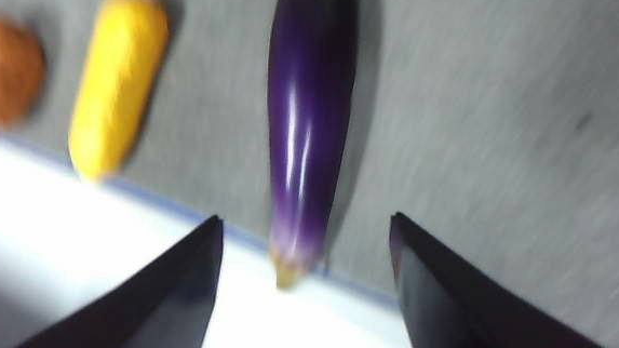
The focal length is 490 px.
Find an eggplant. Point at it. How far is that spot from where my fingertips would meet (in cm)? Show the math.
Where the fingertips would meet: at (309, 230), depth ~ 12.3 cm
Eggplant: at (310, 116), depth ~ 25.6 cm
Ahead = object depth - fingertip depth = 25.6 - 12.3 = 13.3 cm
Right of the fingertips ~ 0.2 cm
Down from the fingertips ~ -2.8 cm
Straight-line distance = sqrt(ahead**2 + right**2 + down**2) = sqrt(13.3**2 + 0.2**2 + (-2.8)**2) = 13.6 cm
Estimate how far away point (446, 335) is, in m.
0.09
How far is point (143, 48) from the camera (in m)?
0.32
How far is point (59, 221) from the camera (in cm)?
38.8
